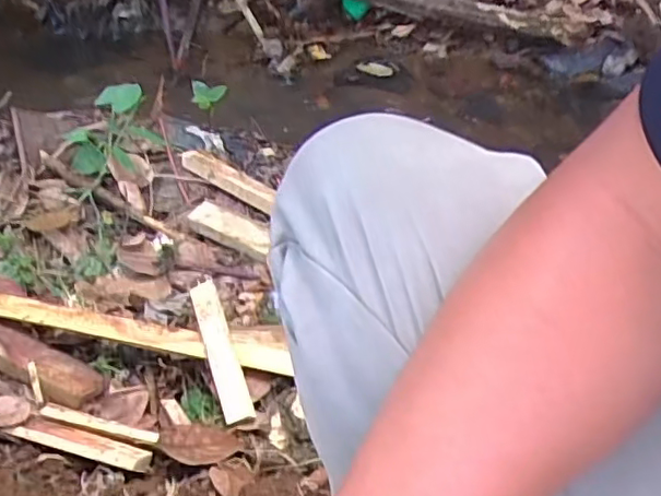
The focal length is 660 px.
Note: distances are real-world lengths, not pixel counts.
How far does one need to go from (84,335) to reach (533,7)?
168.0cm

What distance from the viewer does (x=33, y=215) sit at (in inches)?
48.80

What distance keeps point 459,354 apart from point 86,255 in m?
1.021

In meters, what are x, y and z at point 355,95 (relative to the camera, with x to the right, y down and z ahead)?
(0.078, -0.475, 2.052)

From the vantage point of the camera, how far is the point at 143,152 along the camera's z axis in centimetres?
135.0

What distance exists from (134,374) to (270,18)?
163.0 cm

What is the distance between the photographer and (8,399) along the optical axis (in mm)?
879

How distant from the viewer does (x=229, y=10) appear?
2.327m

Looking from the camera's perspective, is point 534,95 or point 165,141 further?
point 534,95

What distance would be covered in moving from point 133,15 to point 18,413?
6.010 feet

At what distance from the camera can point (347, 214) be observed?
33.6 centimetres

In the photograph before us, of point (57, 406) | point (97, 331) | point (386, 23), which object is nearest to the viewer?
point (57, 406)

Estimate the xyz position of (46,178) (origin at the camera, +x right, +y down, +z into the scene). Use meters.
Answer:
(-0.565, -0.138, 1.309)

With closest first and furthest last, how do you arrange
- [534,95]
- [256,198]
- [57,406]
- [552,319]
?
[552,319]
[57,406]
[256,198]
[534,95]

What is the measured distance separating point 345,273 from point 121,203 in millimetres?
1046

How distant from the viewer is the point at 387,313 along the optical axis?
12.77 inches

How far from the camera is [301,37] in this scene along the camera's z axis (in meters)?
2.214

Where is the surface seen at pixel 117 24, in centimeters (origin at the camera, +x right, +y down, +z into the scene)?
(-75.3, -79.0, 232.6)

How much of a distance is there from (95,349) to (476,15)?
1.625 meters

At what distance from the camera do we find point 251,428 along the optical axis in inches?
35.22

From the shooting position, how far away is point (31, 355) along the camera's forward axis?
958mm

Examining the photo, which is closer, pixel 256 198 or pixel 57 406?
pixel 57 406

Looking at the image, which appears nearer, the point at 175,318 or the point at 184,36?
the point at 175,318
